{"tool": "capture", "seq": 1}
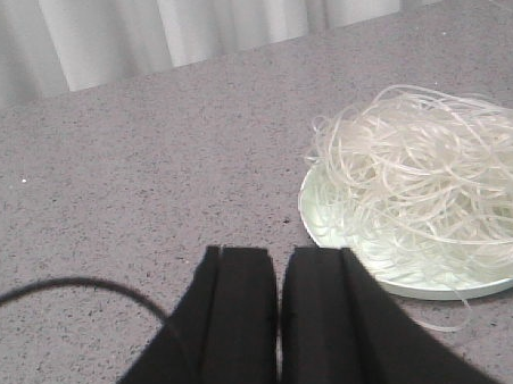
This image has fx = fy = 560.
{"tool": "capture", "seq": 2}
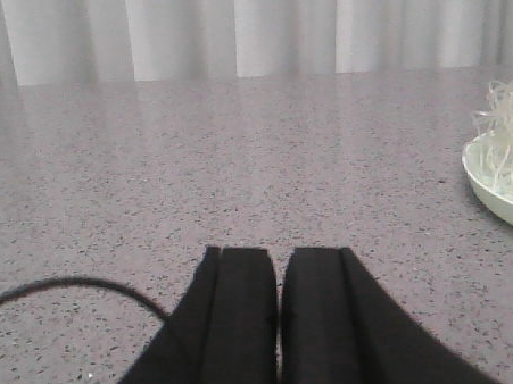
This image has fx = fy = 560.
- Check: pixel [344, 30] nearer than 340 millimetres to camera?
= no
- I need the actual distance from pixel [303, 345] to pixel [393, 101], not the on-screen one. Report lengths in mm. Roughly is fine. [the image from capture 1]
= 318
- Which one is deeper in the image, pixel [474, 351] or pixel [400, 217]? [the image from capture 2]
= pixel [400, 217]
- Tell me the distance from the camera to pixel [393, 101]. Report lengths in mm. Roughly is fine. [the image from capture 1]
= 381
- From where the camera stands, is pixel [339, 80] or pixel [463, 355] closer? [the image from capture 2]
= pixel [463, 355]
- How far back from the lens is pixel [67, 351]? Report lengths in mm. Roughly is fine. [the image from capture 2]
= 254
